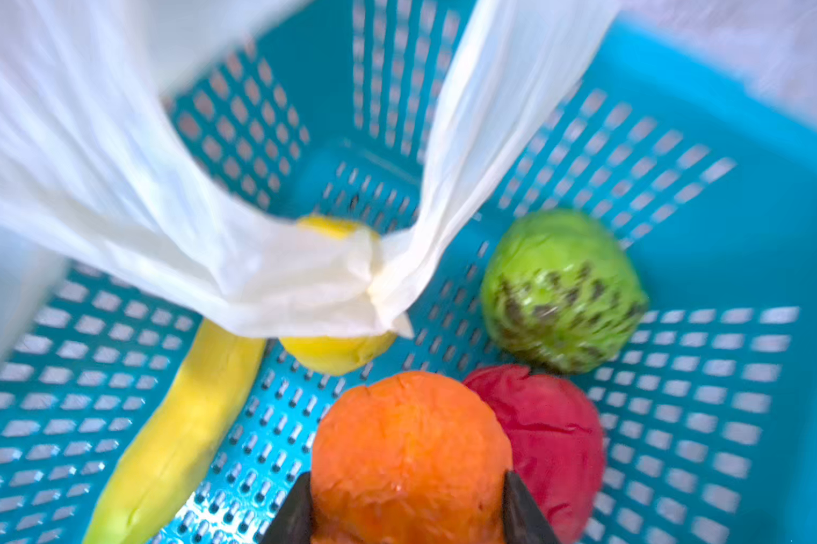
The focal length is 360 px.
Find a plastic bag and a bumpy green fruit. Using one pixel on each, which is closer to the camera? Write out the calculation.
Plastic bag: at (52, 152), depth ≈ 6.5 cm
Bumpy green fruit: at (564, 300), depth ≈ 14.2 cm
Depths: 6.5 < 14.2
Closer to the camera: plastic bag
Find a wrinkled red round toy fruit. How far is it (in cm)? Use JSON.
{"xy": [546, 414], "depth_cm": 14.2}
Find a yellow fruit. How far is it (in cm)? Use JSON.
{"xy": [163, 465], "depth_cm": 15.9}
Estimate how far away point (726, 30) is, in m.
0.250
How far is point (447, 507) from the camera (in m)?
0.077
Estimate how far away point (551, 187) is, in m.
0.181
